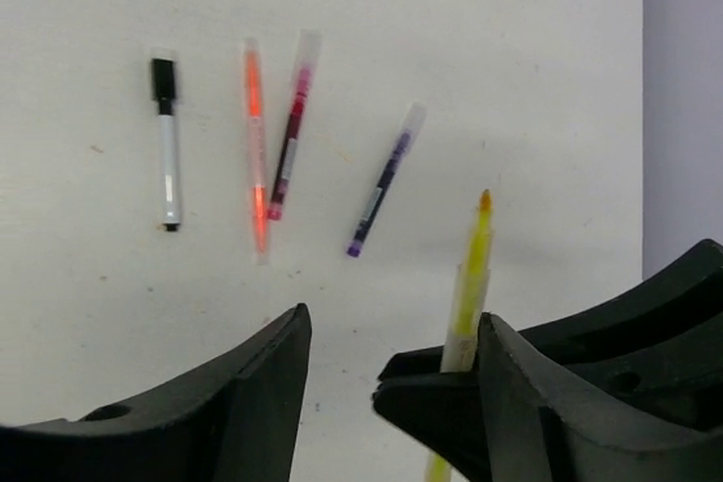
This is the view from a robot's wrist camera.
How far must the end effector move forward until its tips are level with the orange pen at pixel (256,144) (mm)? 200
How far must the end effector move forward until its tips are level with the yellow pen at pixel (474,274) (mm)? 8
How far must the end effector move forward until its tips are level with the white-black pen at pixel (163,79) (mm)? 199
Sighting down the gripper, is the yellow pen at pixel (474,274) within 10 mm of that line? no
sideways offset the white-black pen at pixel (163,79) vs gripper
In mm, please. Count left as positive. 150
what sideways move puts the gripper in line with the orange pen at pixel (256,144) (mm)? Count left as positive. 105
